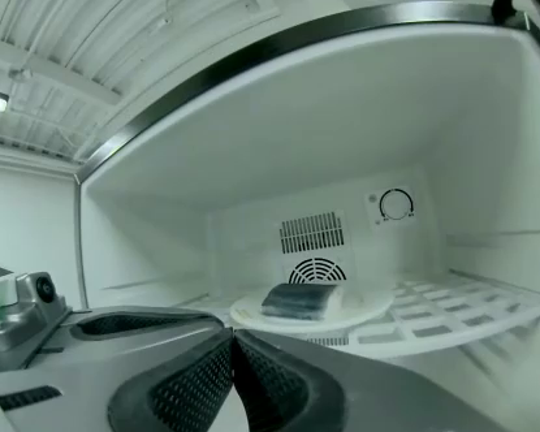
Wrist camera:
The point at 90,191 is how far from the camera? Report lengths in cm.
18.3
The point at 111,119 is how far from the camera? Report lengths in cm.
198.0
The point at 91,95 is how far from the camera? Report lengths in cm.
150.7
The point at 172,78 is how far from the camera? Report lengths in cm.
182.4
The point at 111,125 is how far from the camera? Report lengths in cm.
208.7
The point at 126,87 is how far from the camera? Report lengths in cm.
182.3
